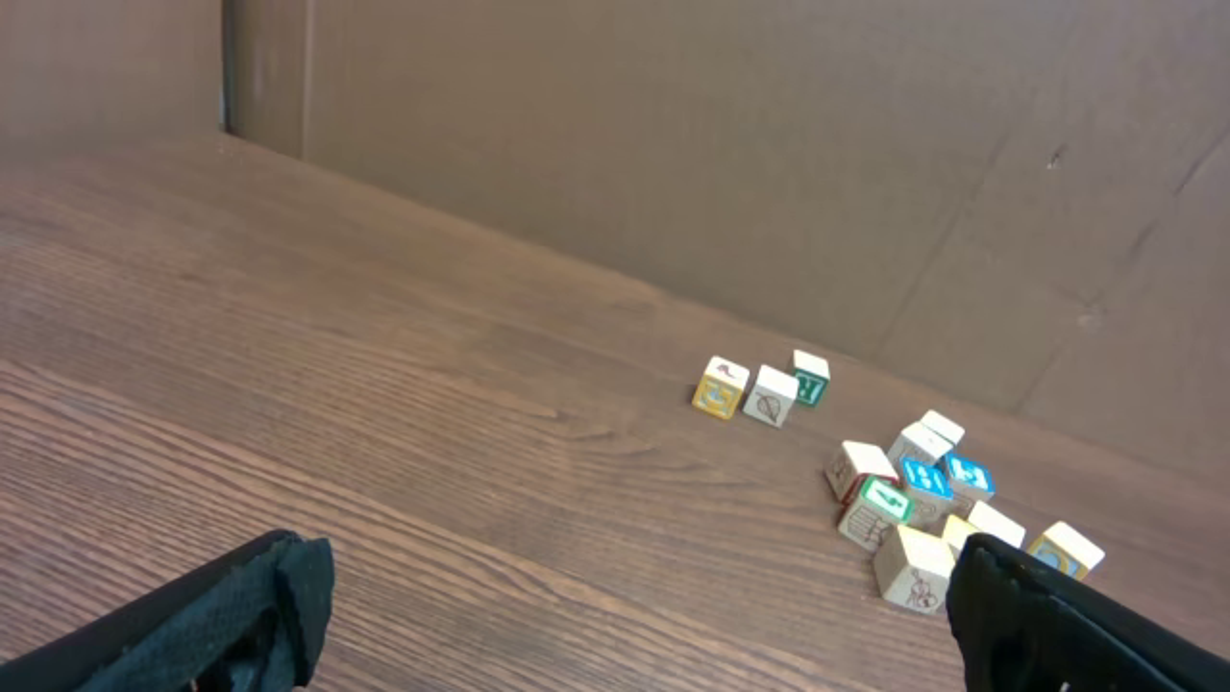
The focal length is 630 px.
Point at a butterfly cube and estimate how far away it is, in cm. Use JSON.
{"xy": [881, 508], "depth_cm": 36.8}
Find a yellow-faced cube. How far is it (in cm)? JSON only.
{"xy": [723, 383], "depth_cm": 44.7}
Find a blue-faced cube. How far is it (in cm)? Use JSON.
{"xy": [925, 481], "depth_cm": 40.3}
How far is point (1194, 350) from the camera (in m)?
0.554
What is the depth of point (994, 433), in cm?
56.1
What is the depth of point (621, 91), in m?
0.579
